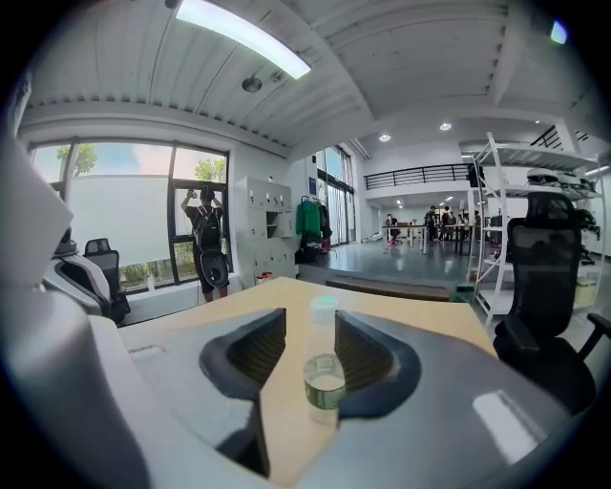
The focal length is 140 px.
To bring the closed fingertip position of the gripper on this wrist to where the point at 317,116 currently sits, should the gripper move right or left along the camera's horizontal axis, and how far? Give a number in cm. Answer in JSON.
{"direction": "right", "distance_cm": 11.1}

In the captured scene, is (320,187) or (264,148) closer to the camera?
(264,148)

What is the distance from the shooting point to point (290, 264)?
2.400 metres

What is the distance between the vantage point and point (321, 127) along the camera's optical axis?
209.5 centimetres

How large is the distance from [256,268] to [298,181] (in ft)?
7.158

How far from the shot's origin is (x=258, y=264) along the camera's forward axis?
1.922 m

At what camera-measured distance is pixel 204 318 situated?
0.427 metres

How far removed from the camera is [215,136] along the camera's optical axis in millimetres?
1677

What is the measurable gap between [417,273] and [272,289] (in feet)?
7.457

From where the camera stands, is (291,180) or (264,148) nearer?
(264,148)

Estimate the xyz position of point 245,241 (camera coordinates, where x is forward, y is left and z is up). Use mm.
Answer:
(1884, 888, 29)

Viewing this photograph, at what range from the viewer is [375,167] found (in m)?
5.141

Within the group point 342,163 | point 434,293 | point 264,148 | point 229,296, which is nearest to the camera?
point 229,296

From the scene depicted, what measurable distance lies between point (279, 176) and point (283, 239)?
136.3 centimetres

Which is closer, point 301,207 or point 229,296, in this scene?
point 229,296

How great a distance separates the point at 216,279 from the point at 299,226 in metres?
1.979

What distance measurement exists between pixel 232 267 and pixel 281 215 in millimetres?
1199

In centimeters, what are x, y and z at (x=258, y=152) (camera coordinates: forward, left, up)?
(230.2, 95.5, 166.0)

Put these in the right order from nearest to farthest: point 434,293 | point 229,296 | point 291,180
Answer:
point 229,296
point 434,293
point 291,180

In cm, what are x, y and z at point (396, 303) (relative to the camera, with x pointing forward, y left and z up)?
(48.9, -33.3, -23.2)

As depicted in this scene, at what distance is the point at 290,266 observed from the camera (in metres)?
2.399

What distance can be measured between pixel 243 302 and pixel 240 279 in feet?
5.864

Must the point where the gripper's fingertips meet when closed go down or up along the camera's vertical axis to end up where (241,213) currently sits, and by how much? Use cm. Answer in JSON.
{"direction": "up", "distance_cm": 47.4}

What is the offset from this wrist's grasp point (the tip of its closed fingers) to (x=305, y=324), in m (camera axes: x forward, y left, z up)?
(0.322, 0.011, -0.207)

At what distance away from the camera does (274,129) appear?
2067mm

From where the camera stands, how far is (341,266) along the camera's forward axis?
262.8 cm

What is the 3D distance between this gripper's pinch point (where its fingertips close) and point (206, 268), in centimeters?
173.7
